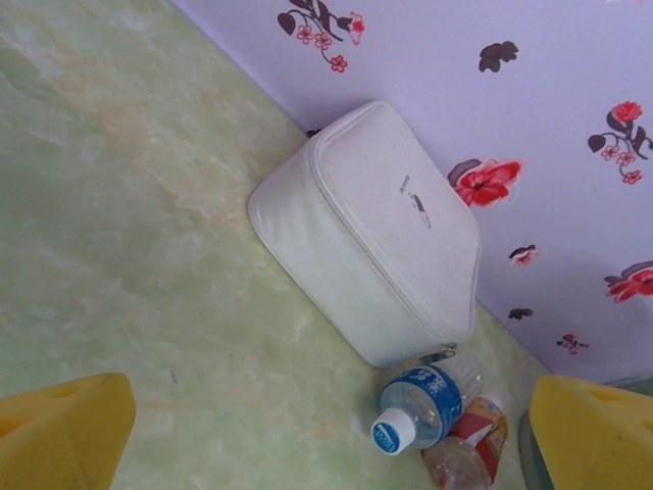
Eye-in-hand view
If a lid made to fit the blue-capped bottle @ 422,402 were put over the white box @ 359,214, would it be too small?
Yes
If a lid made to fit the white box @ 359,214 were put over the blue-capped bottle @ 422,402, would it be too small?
No
